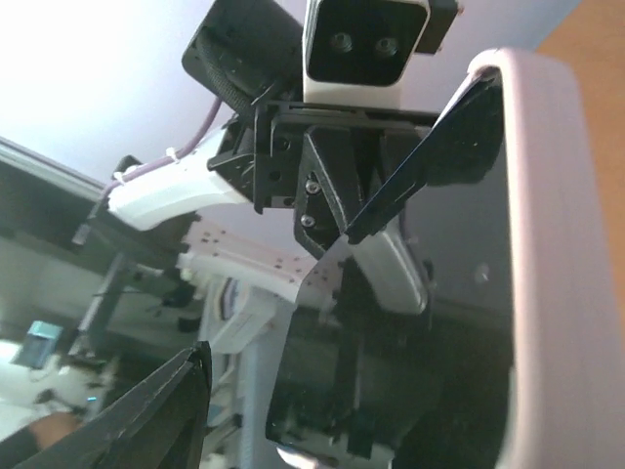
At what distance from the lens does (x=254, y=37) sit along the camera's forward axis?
22.8cm

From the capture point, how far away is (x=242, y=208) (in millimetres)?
864

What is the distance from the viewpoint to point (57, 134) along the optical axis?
0.716m

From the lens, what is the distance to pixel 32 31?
0.600 m

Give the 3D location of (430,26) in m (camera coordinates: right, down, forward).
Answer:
(0.048, -0.082, 0.152)

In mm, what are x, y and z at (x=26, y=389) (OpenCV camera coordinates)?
(-2319, 1291, 3111)

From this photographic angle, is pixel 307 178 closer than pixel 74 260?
Yes

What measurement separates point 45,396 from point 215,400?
2923 millimetres

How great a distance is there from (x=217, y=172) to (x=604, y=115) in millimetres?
465

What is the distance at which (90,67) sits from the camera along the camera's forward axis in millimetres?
642

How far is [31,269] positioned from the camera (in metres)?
2.928

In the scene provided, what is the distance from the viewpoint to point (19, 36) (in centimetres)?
60.3

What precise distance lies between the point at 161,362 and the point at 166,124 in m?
2.946

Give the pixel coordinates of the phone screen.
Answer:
(459, 323)

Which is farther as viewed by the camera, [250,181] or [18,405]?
[18,405]

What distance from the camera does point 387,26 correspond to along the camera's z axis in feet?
0.489

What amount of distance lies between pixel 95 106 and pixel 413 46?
2.288 feet

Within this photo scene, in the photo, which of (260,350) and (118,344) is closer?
(260,350)
